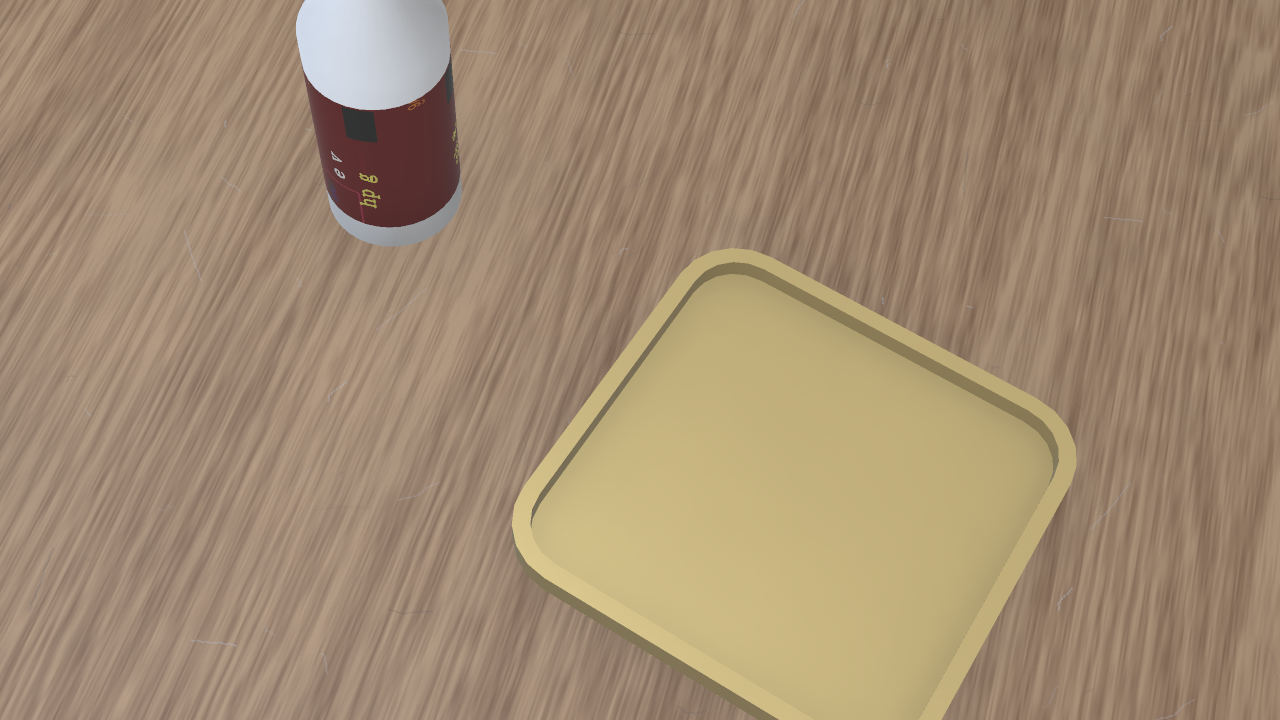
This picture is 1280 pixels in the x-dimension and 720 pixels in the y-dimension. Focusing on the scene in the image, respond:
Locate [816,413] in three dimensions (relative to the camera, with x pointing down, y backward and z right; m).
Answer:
(0.022, -0.712, 0.074)

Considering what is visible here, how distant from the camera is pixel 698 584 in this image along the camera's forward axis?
671 mm

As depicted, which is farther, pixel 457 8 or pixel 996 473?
pixel 457 8

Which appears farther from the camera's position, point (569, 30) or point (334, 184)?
point (569, 30)

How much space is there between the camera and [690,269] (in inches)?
28.91

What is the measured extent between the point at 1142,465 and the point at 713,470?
0.590 ft

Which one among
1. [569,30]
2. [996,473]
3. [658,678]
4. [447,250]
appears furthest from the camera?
[569,30]

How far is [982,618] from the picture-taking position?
65.9 centimetres

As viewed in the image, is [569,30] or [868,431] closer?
[868,431]

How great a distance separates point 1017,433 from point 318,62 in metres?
0.322

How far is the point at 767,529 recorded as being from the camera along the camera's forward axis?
68.5 centimetres

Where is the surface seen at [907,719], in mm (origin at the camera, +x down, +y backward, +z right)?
(137, -647, 102)

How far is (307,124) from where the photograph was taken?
780 mm

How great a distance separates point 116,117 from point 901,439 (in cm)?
38.3

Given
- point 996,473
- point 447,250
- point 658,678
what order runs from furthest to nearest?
point 447,250 → point 996,473 → point 658,678

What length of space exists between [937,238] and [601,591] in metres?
0.228

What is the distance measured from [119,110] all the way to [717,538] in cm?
34.1

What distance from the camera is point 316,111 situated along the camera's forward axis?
0.686 meters

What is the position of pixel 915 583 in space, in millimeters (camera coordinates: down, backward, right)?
(89, -676, 109)

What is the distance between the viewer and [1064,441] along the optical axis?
2.296 ft

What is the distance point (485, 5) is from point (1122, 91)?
30.7 cm

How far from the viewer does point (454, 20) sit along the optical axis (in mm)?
815

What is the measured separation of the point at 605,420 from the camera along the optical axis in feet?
2.317
